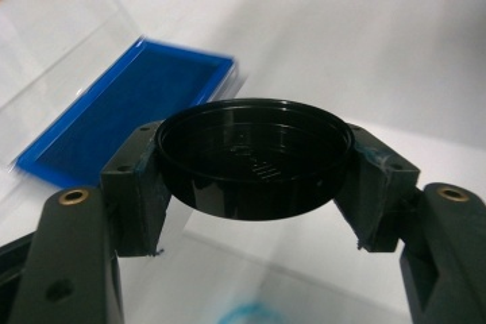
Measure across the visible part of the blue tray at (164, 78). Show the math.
Real size: about 12.9 cm
Opposite edges: (55, 184), (191, 52)
Size in the image = sqrt((191 - 55)^2 + (184 - 52)^2) = 190 px
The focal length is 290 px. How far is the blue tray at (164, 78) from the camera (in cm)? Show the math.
Distance from the camera = focal length * real size / size in the image = 290 * 12.9 / 190 = 19.7 cm
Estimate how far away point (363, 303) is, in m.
0.128
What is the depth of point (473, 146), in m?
0.169
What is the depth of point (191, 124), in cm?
8.7
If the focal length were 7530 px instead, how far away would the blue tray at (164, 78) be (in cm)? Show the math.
Distance from the camera = focal length * real size / size in the image = 7530 * 12.9 / 190 = 511.2 cm
